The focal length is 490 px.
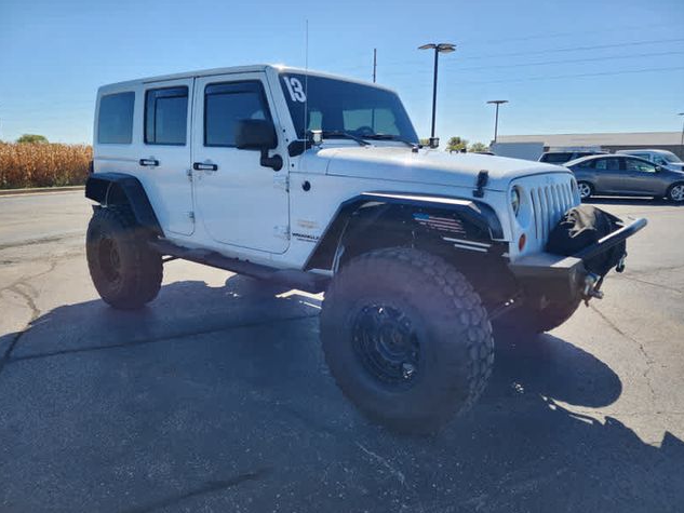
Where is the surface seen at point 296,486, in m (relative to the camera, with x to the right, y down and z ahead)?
(-0.22, 1.11, 2.36)

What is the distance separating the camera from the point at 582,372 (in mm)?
3640

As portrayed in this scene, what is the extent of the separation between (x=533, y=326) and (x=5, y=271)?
21.1ft

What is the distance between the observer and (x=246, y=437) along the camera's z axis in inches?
109

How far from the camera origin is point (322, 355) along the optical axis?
3907mm

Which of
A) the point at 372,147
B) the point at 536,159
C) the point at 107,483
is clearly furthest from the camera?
the point at 536,159

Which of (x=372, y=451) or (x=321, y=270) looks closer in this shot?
(x=372, y=451)

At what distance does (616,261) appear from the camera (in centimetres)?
321

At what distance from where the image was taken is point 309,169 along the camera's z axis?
3242 mm

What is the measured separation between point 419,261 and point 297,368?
151 cm

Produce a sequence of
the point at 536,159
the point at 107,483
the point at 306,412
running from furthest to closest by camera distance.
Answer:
the point at 536,159 > the point at 306,412 > the point at 107,483

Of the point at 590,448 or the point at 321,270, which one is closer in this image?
the point at 590,448

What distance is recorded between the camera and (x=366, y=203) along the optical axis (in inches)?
115

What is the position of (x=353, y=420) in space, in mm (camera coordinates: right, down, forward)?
(72, 994, 2962)

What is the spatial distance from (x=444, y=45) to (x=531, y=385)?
61.8ft

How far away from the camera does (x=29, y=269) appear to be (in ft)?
21.4

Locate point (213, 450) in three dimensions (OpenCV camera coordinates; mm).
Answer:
(-692, 1047, 2635)

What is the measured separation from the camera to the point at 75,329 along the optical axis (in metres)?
4.40

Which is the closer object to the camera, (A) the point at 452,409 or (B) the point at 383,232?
(A) the point at 452,409

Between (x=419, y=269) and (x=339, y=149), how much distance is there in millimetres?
1148

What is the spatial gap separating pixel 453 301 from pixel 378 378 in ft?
2.32

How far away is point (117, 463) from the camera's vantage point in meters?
2.51

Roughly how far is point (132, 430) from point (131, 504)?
2.15 ft
